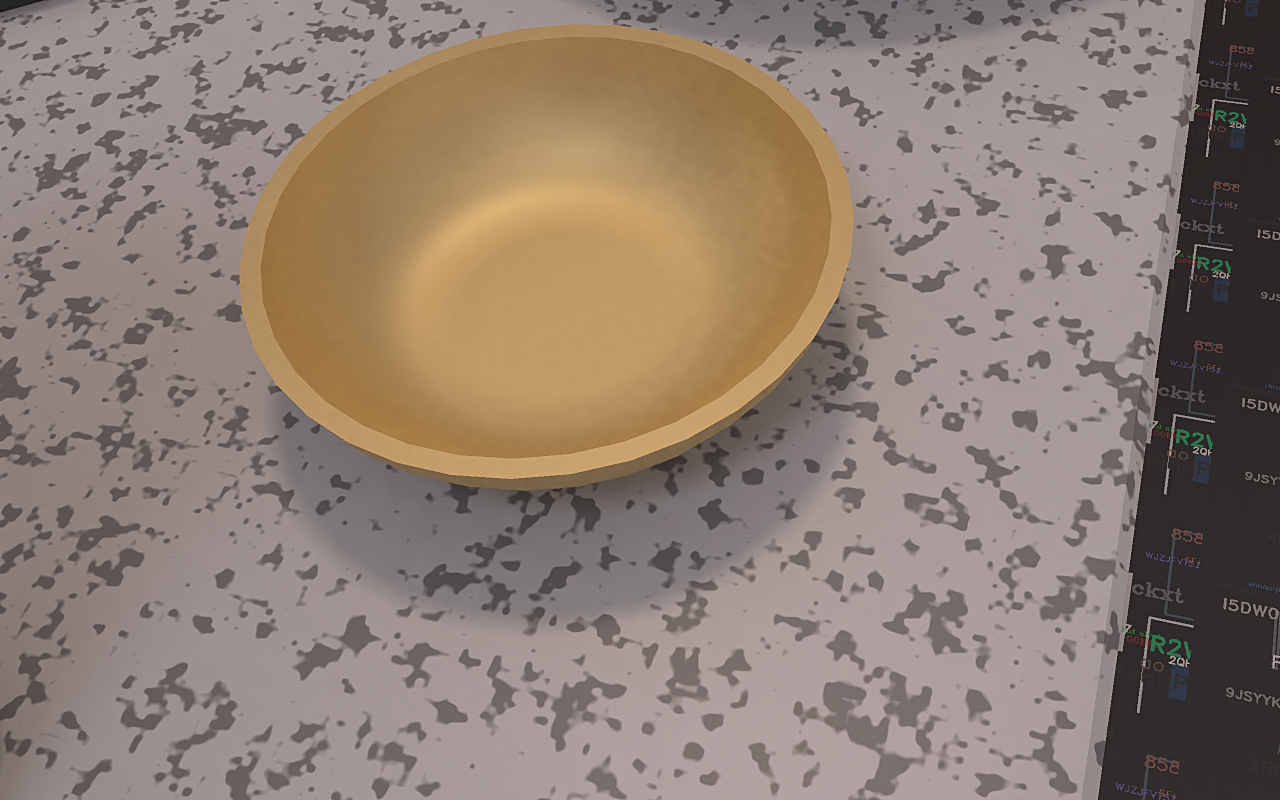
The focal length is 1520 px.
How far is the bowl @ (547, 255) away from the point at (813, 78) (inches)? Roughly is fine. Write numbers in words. Two inches
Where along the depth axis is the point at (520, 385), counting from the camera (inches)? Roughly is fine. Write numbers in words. Nine inches
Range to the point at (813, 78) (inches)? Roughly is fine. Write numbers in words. Ten inches
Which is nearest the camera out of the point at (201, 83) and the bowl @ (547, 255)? The bowl @ (547, 255)
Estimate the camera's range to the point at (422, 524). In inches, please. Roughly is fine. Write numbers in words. Eight inches
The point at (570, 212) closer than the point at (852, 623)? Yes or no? No
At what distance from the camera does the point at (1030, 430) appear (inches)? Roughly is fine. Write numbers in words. Eight inches
